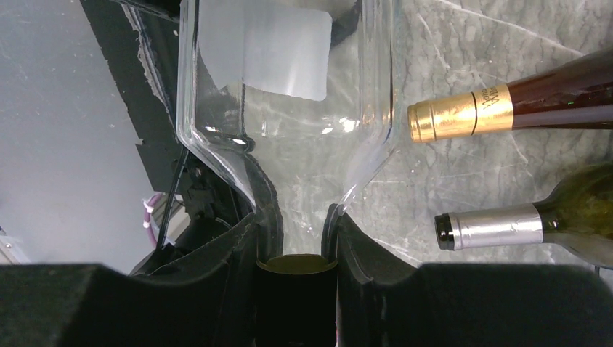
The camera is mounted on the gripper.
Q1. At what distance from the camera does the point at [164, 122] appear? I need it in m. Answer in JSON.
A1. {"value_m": 0.330}

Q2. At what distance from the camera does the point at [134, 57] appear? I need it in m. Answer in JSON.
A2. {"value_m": 0.297}

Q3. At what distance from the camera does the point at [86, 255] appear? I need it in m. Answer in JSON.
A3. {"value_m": 0.534}

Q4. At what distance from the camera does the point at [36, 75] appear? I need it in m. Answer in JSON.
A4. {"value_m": 0.344}

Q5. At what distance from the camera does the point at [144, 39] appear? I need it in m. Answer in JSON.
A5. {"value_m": 0.284}

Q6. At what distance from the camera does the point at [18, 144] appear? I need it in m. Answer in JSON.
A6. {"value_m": 0.418}

